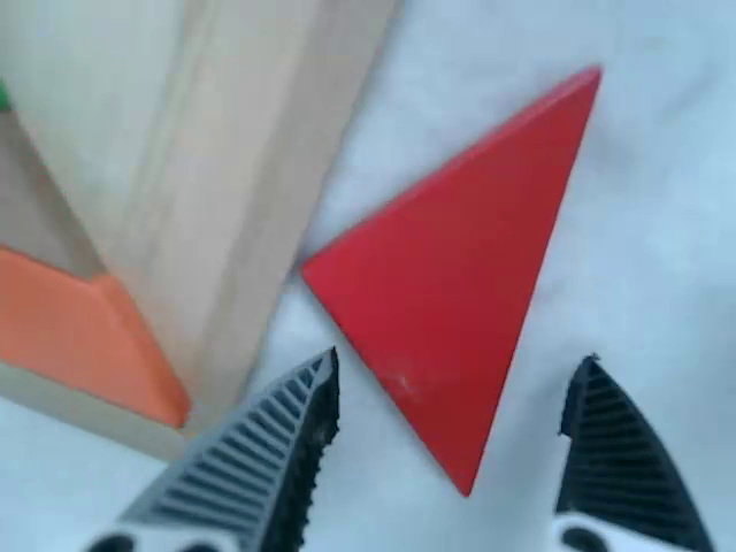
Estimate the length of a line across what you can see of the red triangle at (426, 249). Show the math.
Physical span ~ 4.1 cm
Edge pixels: (353, 226), (535, 283)
Span in the image = sqrt((535 - 353)**2 + (283 - 226)**2) = 191 px
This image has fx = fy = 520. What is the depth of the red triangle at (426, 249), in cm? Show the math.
Depth = focal length * physical span / span in the image = 520 * 4.1 / 191 = 11.2 cm
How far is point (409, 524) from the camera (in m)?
0.137
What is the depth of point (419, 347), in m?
0.116
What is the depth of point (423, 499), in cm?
13.4
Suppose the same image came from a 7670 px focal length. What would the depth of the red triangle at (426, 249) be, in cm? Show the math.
Depth = focal length * physical span / span in the image = 7670 * 4.1 / 191 = 164.6 cm
